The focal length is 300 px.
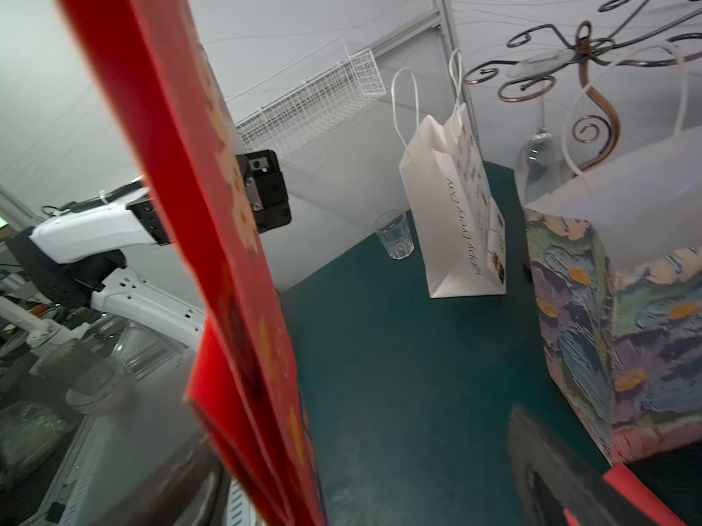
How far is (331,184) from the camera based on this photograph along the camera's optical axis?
816 mm

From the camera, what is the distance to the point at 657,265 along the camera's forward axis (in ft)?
0.572

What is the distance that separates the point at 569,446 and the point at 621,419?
0.109 m

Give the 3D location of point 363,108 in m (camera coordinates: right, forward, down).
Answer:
(0.035, 0.765, -0.378)

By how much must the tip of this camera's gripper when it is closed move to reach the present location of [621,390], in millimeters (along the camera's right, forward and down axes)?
(219, 139, 51)

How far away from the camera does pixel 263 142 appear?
718 millimetres

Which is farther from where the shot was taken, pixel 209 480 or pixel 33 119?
pixel 33 119

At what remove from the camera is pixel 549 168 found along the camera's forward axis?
0.380m

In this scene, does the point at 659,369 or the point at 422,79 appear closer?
the point at 659,369

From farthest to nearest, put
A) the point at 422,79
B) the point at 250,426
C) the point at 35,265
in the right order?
the point at 422,79 → the point at 35,265 → the point at 250,426

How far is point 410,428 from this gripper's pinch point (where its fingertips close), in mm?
393

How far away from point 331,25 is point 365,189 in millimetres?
368

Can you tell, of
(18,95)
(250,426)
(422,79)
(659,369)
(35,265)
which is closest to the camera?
(250,426)

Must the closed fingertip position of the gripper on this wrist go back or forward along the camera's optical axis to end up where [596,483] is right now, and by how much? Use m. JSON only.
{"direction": "back", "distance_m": 0.032}

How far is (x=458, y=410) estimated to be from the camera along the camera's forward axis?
42.4cm

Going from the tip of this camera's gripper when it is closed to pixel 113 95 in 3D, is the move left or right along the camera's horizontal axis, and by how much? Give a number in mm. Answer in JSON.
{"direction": "left", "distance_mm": 36}

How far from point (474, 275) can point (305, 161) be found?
0.496 meters

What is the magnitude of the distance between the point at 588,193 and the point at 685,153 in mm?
80

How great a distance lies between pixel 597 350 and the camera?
247 mm

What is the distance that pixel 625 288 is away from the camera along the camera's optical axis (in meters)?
0.182

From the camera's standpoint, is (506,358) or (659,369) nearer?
(659,369)

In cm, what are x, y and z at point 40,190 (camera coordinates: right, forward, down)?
(-63.5, 64.3, -13.8)

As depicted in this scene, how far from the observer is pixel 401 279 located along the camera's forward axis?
2.239 ft

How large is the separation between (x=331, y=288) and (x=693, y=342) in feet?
2.117

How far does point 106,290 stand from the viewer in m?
0.472

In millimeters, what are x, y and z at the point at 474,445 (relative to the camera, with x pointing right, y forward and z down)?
(164, 385, 223)

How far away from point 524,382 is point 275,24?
0.793 metres
